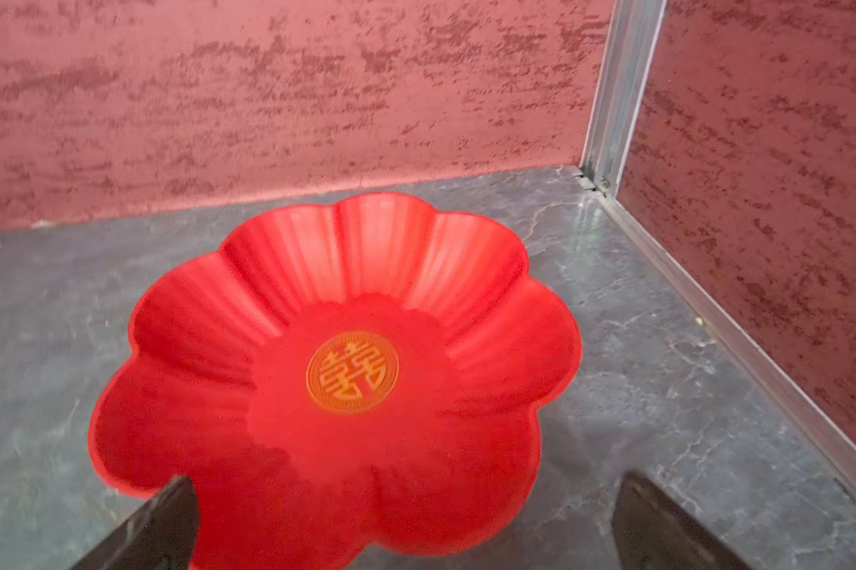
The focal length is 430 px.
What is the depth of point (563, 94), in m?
0.458
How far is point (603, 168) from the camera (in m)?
0.484
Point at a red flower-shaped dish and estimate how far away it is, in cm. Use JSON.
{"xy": [341, 374], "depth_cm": 27.4}
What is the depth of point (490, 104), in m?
0.453
